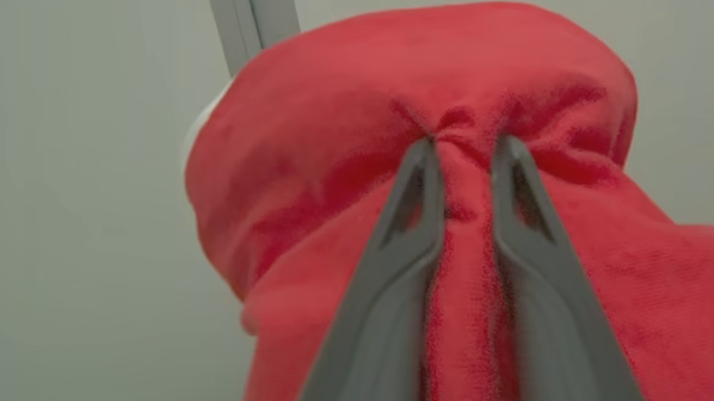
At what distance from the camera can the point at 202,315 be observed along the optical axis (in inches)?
23.10

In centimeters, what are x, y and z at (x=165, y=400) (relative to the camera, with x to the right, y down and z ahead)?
(-17.0, 18.1, 60.6)

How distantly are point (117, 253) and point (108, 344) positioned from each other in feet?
0.276

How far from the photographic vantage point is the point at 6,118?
0.471 m

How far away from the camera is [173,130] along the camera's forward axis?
51.2cm

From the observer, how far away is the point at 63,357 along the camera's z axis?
1.829ft

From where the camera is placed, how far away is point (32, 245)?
1.686ft

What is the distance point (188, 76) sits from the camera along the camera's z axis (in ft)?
1.612

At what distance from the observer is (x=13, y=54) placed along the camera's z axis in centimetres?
45.5

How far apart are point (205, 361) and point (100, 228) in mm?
164

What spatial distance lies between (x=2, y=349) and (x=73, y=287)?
6.9 cm

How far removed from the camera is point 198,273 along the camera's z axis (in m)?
0.569

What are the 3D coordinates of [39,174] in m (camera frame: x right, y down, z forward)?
(-0.235, -0.022, 0.494)

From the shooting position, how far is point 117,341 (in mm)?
568

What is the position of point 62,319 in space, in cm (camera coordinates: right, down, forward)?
(-23.4, 9.4, 54.4)
